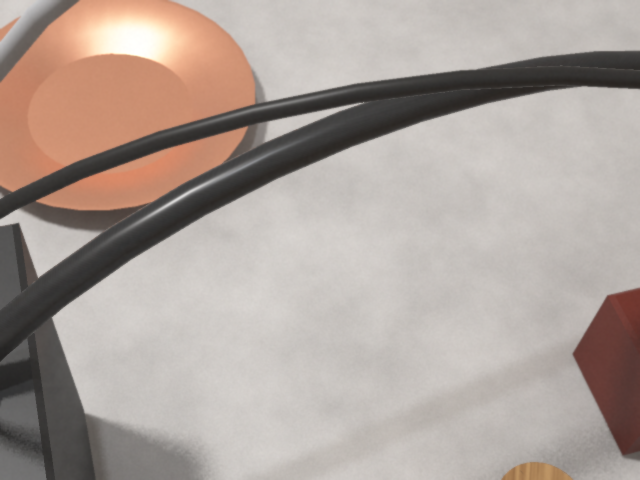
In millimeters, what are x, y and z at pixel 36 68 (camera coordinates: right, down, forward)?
(-159, -96, 525)

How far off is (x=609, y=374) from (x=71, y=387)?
0.232 m

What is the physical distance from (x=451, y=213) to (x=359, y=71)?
0.367ft

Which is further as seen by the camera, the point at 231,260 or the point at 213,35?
the point at 213,35

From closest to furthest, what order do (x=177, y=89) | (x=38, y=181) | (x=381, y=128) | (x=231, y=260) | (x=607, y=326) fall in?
(x=38, y=181) → (x=381, y=128) → (x=607, y=326) → (x=231, y=260) → (x=177, y=89)

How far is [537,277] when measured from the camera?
47.4 centimetres

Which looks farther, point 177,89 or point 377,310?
point 177,89

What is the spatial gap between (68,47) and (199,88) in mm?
81

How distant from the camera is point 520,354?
0.448m

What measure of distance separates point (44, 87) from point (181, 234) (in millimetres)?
126

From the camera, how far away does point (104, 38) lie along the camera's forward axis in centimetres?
54.1

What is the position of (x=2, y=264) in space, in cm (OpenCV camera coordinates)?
(-9.8, 0.8, 28.7)

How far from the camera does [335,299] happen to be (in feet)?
1.507

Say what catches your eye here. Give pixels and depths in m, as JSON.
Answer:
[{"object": "plate", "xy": [119, 99], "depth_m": 0.520}]

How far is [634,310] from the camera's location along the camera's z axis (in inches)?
15.65

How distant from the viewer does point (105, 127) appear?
50.8cm

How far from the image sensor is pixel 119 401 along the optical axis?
1.384 ft

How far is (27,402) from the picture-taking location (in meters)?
0.262
